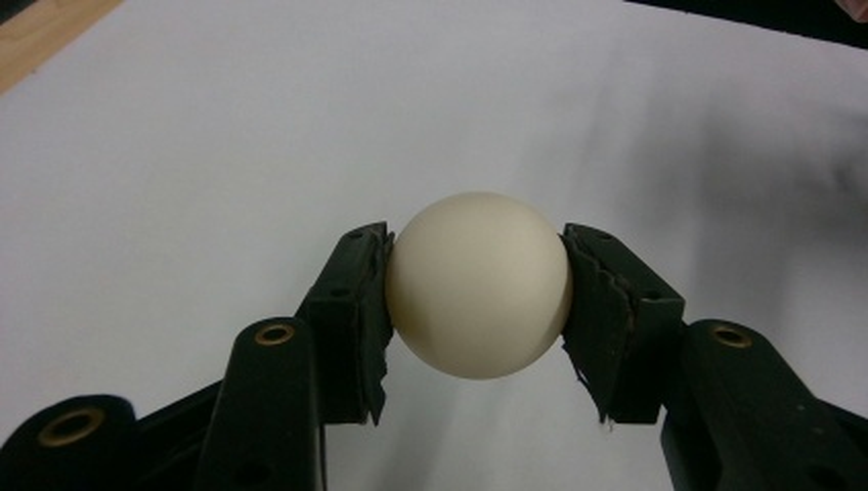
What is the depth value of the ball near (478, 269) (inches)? 2.8 inches
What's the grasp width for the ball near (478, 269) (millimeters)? 33 millimeters
